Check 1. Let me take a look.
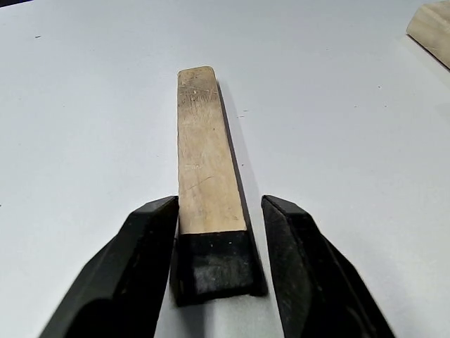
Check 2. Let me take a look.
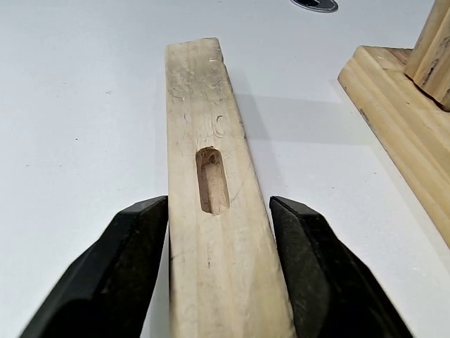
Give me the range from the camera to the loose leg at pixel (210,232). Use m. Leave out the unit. 0.082
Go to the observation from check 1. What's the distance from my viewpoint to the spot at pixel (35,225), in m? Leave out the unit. 0.112
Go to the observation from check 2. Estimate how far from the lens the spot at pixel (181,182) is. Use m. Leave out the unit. 0.093
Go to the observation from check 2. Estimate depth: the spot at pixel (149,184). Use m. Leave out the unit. 0.124
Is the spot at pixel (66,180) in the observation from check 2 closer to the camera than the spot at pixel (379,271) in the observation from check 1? No.
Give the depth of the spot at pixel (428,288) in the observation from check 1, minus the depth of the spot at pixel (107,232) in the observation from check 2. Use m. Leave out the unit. 0.024
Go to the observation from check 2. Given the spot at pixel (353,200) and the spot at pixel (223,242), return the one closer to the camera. spot at pixel (223,242)
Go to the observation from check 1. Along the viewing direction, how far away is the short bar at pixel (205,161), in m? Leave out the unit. 0.110
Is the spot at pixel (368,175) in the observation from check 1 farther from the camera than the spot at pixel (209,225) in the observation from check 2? Yes.
